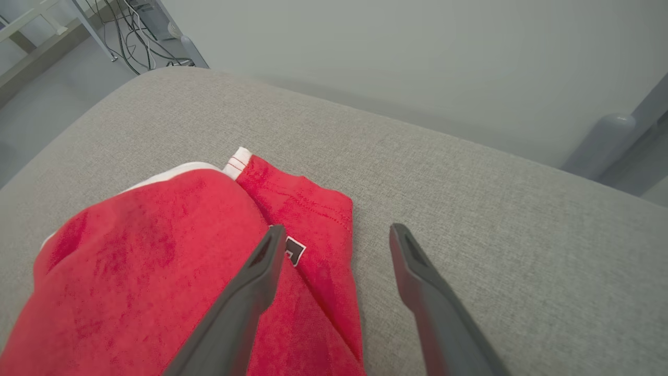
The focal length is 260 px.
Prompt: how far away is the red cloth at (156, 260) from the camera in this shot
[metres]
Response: ~0.141m

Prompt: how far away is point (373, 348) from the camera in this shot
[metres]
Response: ~0.120m

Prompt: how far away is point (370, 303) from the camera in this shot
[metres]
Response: ~0.131m

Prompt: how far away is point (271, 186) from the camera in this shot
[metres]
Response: ~0.166m

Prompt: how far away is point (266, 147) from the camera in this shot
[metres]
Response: ~0.218m

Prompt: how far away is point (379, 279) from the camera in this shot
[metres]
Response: ~0.136m

